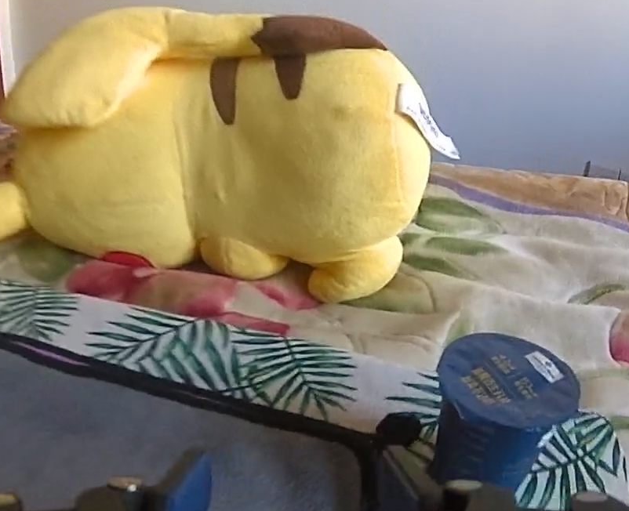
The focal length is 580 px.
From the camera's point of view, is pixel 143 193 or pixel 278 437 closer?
pixel 278 437

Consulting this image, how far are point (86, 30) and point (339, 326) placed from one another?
0.331 metres

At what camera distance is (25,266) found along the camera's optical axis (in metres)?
0.470

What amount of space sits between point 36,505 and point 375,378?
0.205 metres

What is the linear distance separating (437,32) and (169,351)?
3.935ft

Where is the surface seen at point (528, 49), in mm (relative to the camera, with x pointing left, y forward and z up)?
(-506, 1265, 502)

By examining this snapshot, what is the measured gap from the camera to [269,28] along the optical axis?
443mm

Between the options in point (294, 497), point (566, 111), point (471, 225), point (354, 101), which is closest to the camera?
point (294, 497)

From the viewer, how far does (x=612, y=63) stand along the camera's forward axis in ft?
3.960

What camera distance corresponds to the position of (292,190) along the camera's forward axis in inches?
17.24

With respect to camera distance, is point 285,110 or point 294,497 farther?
point 285,110

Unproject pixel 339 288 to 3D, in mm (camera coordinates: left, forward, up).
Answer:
(-20, 467, -27)

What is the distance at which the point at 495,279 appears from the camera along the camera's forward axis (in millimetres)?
496

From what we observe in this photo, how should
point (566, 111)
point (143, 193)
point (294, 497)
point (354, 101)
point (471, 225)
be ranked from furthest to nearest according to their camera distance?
point (566, 111) > point (471, 225) > point (143, 193) > point (354, 101) > point (294, 497)

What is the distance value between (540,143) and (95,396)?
1.306 meters

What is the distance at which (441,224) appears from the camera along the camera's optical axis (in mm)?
574

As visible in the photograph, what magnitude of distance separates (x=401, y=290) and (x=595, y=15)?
3.594ft

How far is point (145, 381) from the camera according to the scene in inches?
12.66

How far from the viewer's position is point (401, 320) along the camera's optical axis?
0.441 meters

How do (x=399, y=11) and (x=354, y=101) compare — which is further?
(x=399, y=11)

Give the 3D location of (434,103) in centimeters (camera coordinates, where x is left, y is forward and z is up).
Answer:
(-29.6, 139.7, 38.2)

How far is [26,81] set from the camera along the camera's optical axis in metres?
0.436

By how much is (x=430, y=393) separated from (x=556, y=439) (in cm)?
8.1
